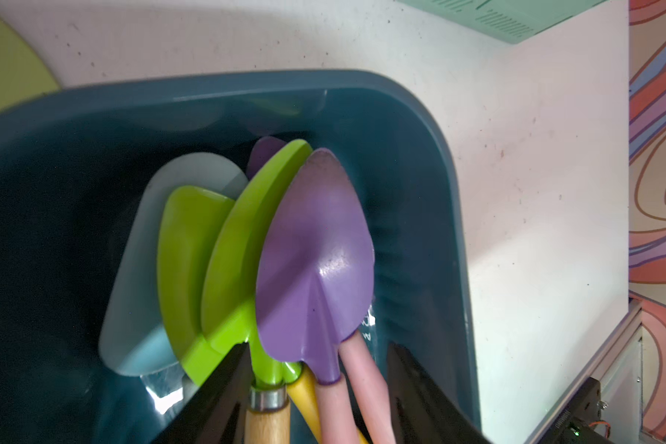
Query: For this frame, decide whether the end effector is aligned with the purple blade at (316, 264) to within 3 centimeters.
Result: Yes
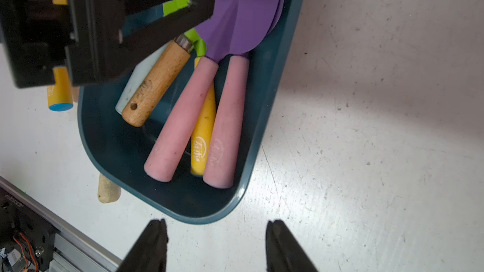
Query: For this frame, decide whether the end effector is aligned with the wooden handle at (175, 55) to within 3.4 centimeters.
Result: No
